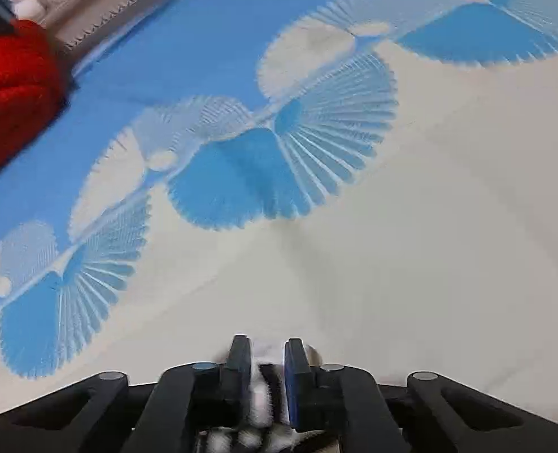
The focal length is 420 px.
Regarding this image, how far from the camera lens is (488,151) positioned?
0.294m

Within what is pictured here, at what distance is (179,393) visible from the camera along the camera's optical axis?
0.268 feet

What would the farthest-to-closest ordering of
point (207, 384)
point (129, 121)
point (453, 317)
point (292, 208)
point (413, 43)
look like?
1. point (129, 121)
2. point (413, 43)
3. point (292, 208)
4. point (453, 317)
5. point (207, 384)

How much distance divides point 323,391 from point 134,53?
2.755ft

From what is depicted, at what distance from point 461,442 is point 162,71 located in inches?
27.09

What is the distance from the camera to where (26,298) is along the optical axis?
0.461 m

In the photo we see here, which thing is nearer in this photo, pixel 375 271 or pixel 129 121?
pixel 375 271

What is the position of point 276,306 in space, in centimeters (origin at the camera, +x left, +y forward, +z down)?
(0.2, 29.7, 5.7)

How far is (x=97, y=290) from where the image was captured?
15.83 inches

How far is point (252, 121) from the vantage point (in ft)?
1.464

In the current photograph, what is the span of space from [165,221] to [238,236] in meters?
0.098

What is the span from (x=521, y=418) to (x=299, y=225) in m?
0.272

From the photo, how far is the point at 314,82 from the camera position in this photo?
1.440 ft

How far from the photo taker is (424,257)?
26.9 cm

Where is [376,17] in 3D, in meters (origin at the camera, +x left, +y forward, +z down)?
(-0.121, 0.468, -0.260)

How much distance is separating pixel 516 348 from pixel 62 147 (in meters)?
0.725

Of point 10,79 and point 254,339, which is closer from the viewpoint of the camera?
point 254,339

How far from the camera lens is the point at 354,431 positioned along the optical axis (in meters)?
0.067

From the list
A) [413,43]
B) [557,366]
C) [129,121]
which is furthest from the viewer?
[129,121]

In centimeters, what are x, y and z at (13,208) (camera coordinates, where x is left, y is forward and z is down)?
(46.4, 63.2, -3.7)

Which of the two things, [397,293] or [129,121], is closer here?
[397,293]

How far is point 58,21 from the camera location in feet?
3.462

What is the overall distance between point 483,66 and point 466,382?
0.290 m
